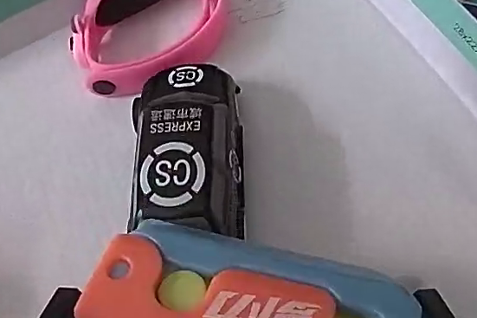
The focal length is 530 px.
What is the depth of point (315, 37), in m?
0.199
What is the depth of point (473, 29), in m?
0.160
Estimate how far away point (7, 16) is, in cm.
19.9
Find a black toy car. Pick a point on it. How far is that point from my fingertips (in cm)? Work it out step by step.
Where the fingertips would meet: pixel (247, 306), depth ≈ 12.9 cm
Black toy car: pixel (190, 175), depth ≈ 13.9 cm
Ahead = object depth − fingertip depth = 13.9 − 12.9 = 1.0 cm
Right of the fingertips ≈ -1.5 cm
Down from the fingertips ≈ -3.2 cm
Distance = √(ahead² + right² + down²) = √(1.0² + (-1.5)² + (-3.2)²) = 3.7 cm
